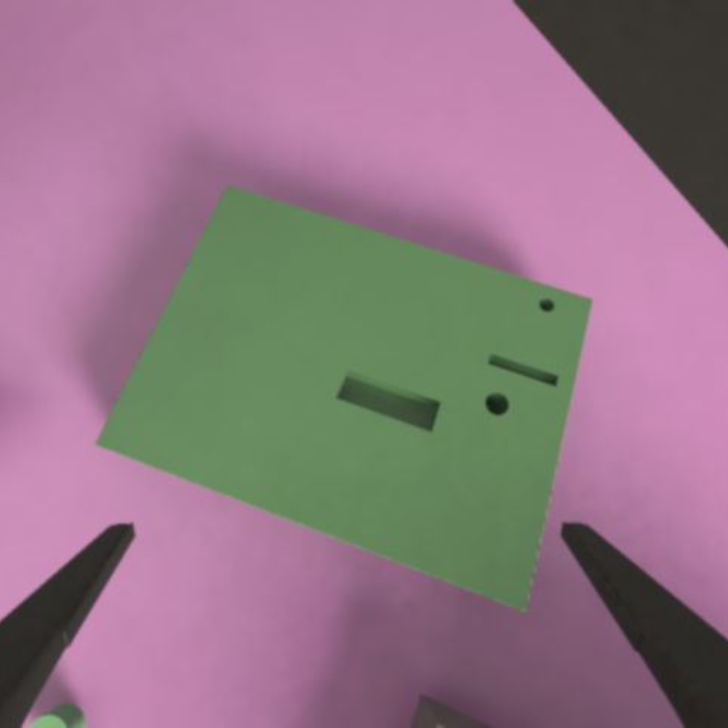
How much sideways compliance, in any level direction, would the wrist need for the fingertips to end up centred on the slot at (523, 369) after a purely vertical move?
11.1 cm
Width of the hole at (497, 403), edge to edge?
1.1 cm
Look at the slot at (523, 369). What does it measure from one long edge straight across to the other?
0.5 cm
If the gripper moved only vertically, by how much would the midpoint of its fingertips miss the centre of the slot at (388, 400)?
5.9 cm
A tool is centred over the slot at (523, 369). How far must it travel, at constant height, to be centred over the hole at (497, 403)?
2.1 cm
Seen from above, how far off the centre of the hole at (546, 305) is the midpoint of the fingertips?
14.5 cm
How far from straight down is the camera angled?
18 degrees
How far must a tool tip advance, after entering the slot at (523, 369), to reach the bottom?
1.0 cm
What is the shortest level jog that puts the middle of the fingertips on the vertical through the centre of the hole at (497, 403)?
9.0 cm
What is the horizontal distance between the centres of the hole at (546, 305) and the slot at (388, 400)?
9.2 cm
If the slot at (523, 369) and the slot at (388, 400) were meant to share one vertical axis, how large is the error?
6.5 cm
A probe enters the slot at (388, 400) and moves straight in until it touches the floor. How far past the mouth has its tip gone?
1.1 cm
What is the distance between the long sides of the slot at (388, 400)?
1.5 cm
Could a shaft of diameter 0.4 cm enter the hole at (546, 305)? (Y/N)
Y
